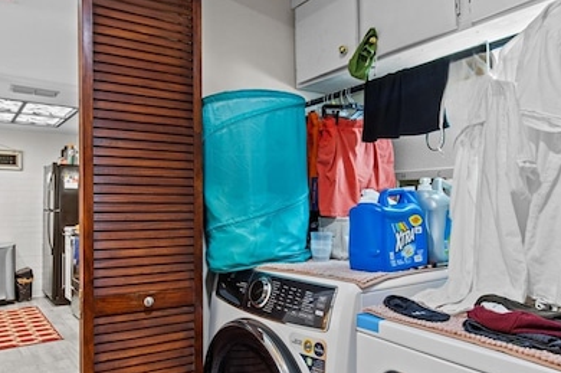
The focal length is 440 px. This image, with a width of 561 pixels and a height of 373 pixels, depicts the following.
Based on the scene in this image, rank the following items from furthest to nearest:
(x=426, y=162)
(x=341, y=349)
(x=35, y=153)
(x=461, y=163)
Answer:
(x=35, y=153) → (x=426, y=162) → (x=461, y=163) → (x=341, y=349)

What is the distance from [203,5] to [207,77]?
0.32m

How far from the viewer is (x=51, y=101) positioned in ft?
15.4

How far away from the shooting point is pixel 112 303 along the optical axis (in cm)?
151

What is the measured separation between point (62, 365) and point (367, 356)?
3362 millimetres

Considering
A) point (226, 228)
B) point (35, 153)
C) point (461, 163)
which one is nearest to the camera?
point (461, 163)

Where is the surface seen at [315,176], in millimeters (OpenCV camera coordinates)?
(162, -41, 2078)

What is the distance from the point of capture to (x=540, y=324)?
3.17 feet

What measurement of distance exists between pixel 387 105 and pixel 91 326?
1.44 meters

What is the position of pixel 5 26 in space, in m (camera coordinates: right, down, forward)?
(-1.88, -1.08, 3.08)

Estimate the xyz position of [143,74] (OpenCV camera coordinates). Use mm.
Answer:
(-500, -402, 1638)

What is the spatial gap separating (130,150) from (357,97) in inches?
47.2

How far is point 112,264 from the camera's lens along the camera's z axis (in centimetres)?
152

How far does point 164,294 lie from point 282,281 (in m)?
0.47

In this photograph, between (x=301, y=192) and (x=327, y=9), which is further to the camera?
(x=327, y=9)

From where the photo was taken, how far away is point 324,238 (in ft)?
6.11

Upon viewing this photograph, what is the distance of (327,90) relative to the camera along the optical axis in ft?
7.76

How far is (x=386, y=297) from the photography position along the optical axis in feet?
4.33

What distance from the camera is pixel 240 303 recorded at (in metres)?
1.62

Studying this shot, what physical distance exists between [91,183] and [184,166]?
35cm

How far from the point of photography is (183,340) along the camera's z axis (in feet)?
5.47

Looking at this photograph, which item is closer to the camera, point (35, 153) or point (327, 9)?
point (327, 9)

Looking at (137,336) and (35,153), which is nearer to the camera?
(137,336)
